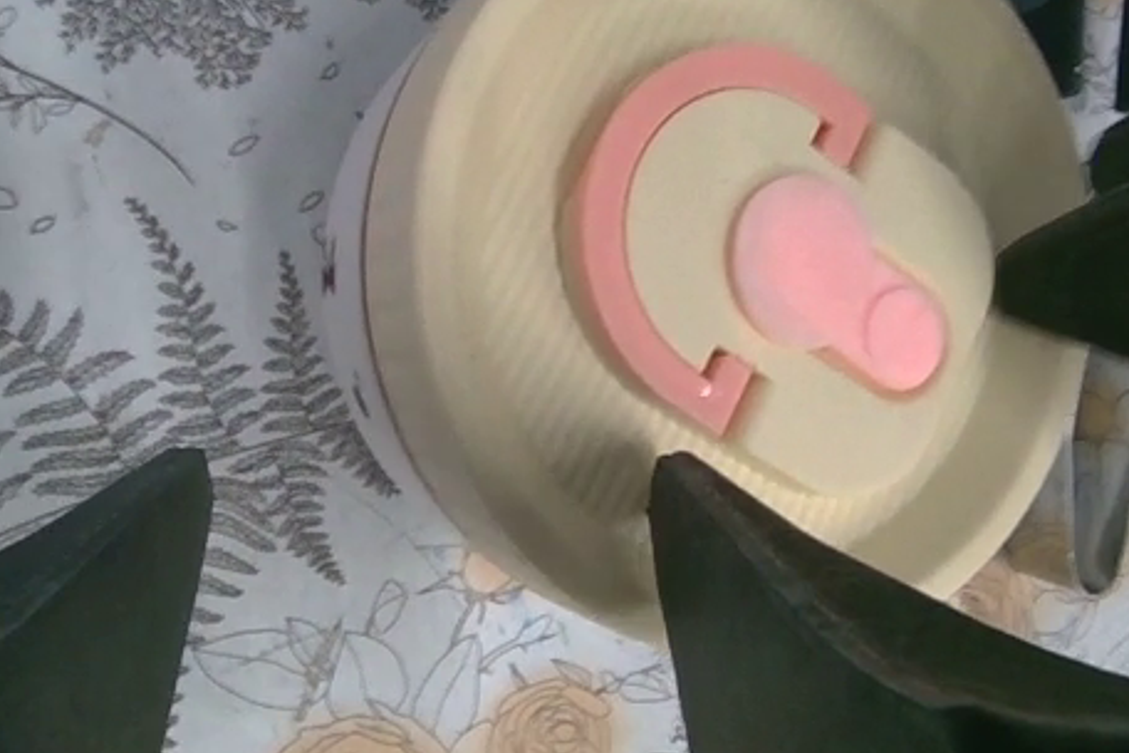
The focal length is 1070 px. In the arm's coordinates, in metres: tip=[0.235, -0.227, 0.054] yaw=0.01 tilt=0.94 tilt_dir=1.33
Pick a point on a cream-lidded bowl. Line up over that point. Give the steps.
Cream-lidded bowl: at (714, 144)
Going straight down, the gripper lands at: (430, 470)
Offset right in the image ~ 0.037 m
Offset up in the image ~ 0.046 m
Image right, in the arm's axes = (cos(yaw), sin(yaw)) = (cos(0.01), sin(0.01)) = (1.000, 0.010)
Image up, in the arm's axes = (-sin(yaw), cos(yaw)) = (-0.010, 1.000)
Move = offset right * image right + offset up * image up = 0.037 * (1.000, 0.010) + 0.046 * (-0.010, 1.000) = (0.037, 0.046) m
Target = tip + move = (0.235, -0.227) + (0.037, 0.046) = (0.272, -0.181) m
Distance to move = sqrt(0.037**2 + 0.046**2) = 0.059 m
Lined up before the move (within 0.02 m)? 0.059 >= 0.02, so no
